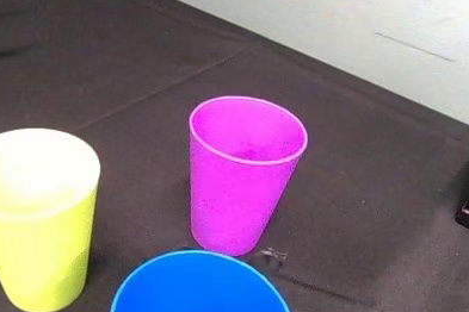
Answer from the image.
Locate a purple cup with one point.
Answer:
(245, 174)
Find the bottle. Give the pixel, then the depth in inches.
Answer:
No bottle in this image
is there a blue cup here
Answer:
Yep
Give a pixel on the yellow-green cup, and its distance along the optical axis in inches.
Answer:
(30, 222), 7.4 in
